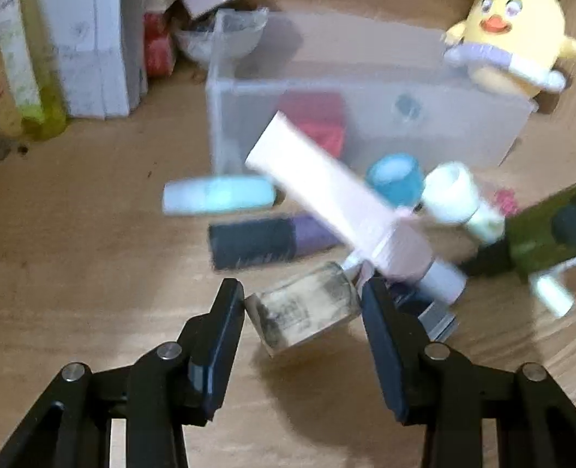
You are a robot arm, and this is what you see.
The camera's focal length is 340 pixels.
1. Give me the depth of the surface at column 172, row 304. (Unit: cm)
17.1
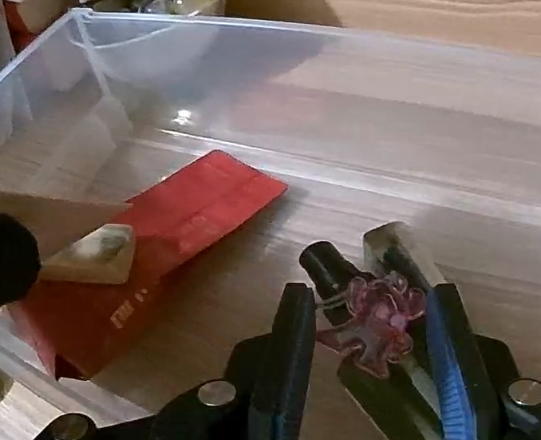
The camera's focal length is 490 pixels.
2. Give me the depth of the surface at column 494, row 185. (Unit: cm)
20.3
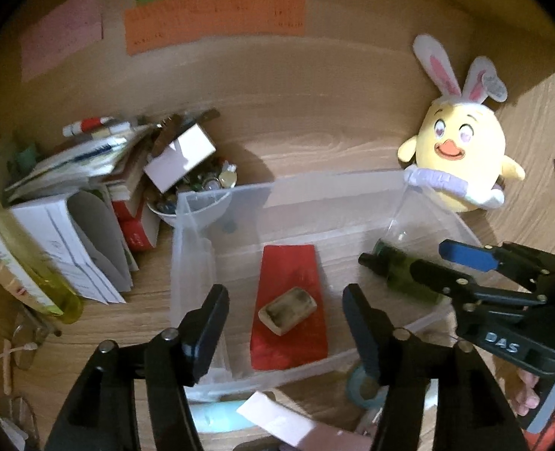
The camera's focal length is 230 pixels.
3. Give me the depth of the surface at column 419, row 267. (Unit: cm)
14.9
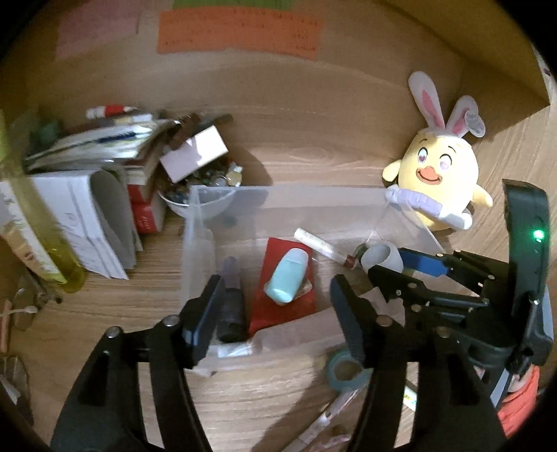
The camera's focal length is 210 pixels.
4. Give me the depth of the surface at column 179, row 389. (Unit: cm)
4.2
